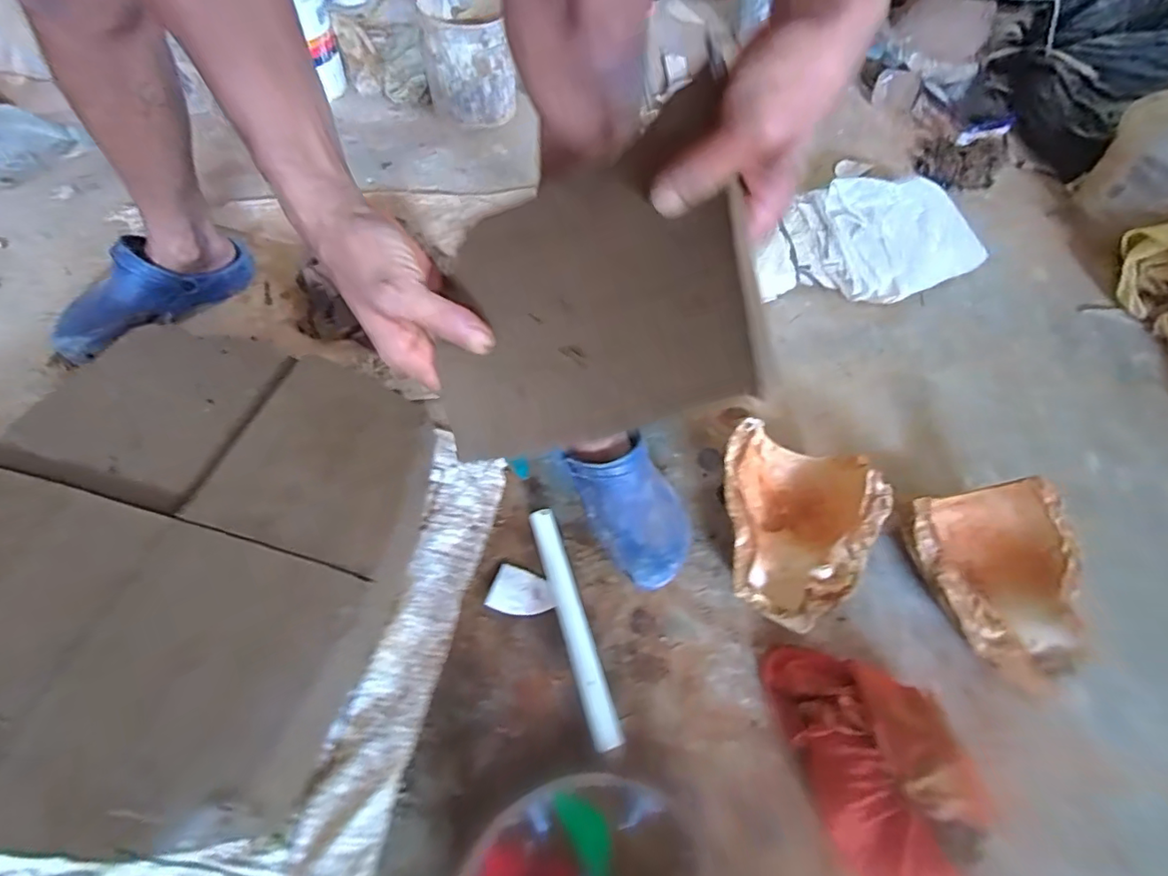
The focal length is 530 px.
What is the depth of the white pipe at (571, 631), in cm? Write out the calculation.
Edge pixels: (539, 510), (612, 750)
Actual span ≈ 28.8 cm
Apparent span = √((612 − 539)² + (750 − 510)²) = 251 px
Depth = focal length × actual span / apparent span = 530 × 28.8 / 251 = 60.8 cm
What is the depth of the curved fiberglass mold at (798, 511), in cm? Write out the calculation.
Edge pixels: (761, 420), (761, 615)
Actual span ≈ 24.0 cm
Apparent span = 615 − 420 = 195 px
Depth = focal length × actual span / apparent span = 530 × 24.0 / 195 = 65.2 cm
